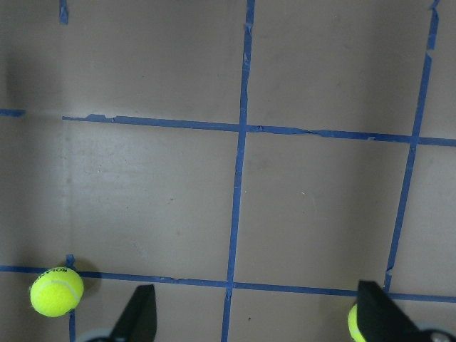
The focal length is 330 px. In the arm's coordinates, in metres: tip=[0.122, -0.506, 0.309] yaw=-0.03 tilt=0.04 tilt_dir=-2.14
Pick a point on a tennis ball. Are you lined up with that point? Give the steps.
Tennis ball: at (55, 292)
Going straight down, the gripper lands at: (242, 179)
Gap right in the picture ≈ -0.258 m
Gap up in the picture ≈ -0.144 m
Picture right, in the arm's axes = (cos(yaw), sin(yaw)) = (cos(-0.03), sin(-0.03)) = (1.000, -0.030)
Picture up, in the arm's axes = (-sin(yaw), cos(yaw)) = (0.030, 1.000)
Move = gap right · picture right + gap up · picture up = -0.258 · (1.000, -0.030) + (-0.144) · (0.030, 1.000) = (-0.262, -0.136) m
New position = tip + move = (0.122, -0.506) + (-0.262, -0.136) = (-0.140, -0.642) m
Length of the move = √((-0.262)² + (-0.136)²) = 0.295 m
Lined up (within 0.02 m)? 0.295 ≥ 0.02, so no
